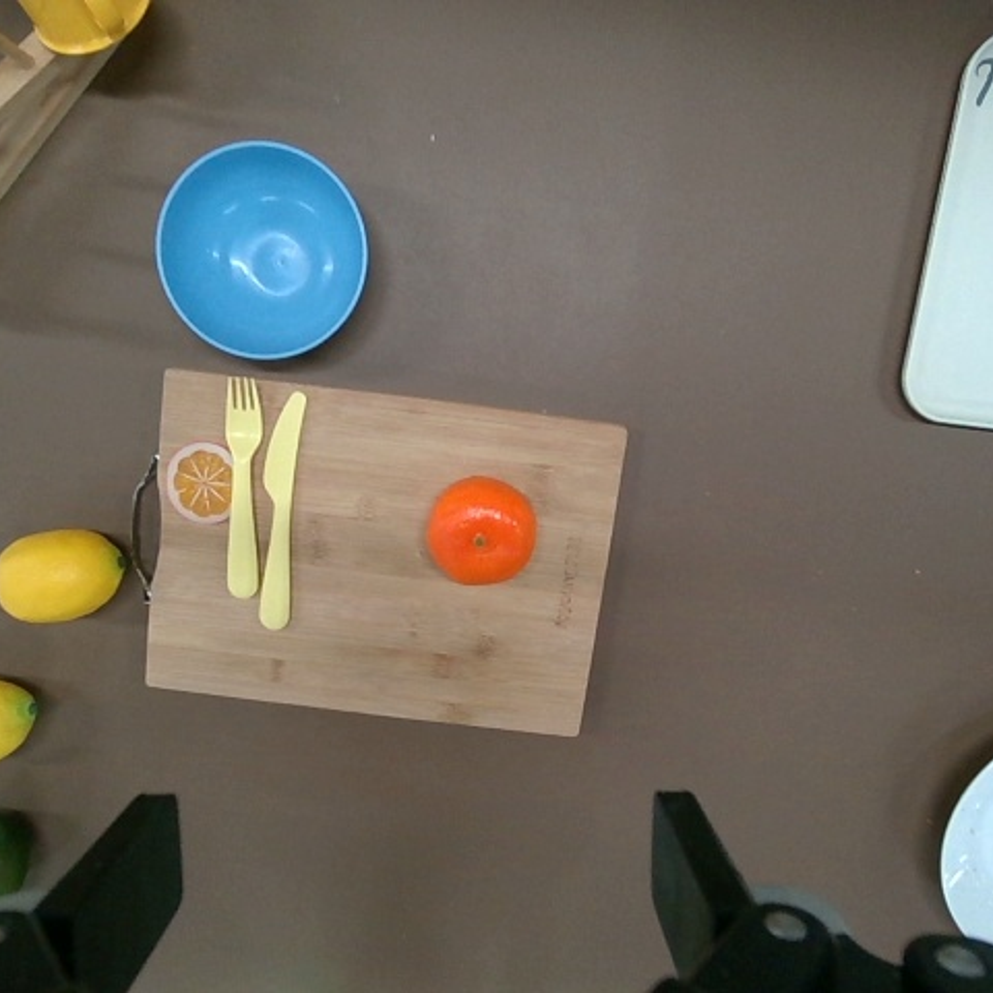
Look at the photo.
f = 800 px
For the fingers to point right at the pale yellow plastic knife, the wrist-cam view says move up.
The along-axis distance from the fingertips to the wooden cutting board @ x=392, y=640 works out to 427 mm.
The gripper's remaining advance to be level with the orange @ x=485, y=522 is 363 mm.
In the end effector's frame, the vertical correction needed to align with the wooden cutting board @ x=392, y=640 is 76 mm down.
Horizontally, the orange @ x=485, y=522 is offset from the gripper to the right.
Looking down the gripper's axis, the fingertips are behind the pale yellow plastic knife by 413 mm.
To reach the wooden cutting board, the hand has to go left.
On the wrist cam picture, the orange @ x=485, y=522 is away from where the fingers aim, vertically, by 19 mm up.
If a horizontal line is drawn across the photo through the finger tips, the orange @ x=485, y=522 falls above it.
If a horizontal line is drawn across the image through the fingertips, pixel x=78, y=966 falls below it.
